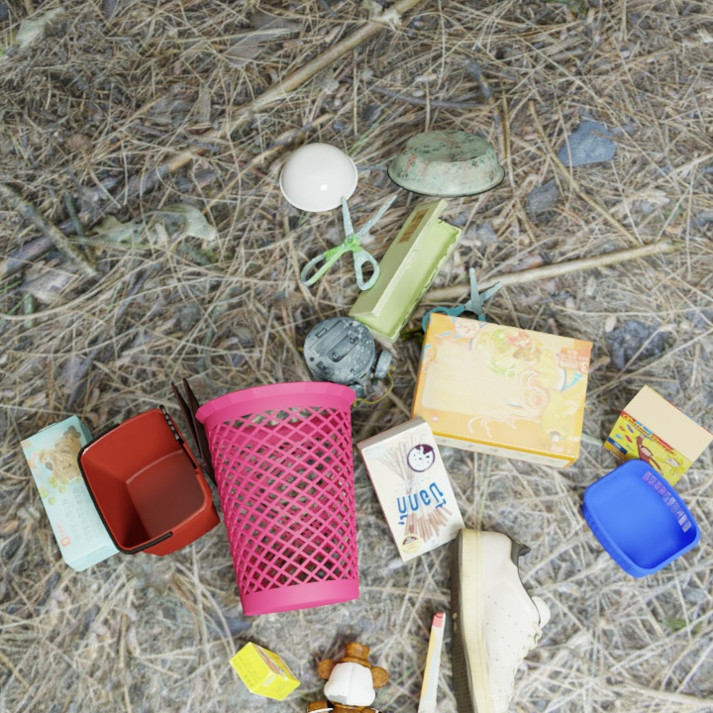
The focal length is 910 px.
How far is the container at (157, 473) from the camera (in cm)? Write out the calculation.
Endpoints: (117, 425), (179, 549)
True size ≈ 15.4 cm
Size in pixels = √((179 - 117)² + (549 - 425)²) = 139 px
Distance = focal length · true size / size in pixels = 910 · 15.4 / 139 = 100.8 cm
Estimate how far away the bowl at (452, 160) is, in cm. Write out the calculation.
Endpoints: (387, 170), (503, 170)
True size ≈ 15.4 cm
Size in pixels = 503 - 387 = 116 px
Distance = focal length · true size / size in pixels = 910 · 15.4 / 116 = 120.8 cm
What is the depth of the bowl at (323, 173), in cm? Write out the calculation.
Endpoints: (279, 177), (358, 177)
True size ≈ 11.0 cm
Size in pixels = 358 - 279 = 79 px
Distance = focal length · true size / size in pixels = 910 · 11.0 / 79 = 126.7 cm
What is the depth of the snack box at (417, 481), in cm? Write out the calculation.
Endpoints: (390, 428), (436, 547)
True size ≈ 14.4 cm
Size in pixels = √((436 - 390)² + (547 - 428)²) = 128 px
Distance = focal length · true size / size in pixels = 910 · 14.4 / 128 = 102.4 cm
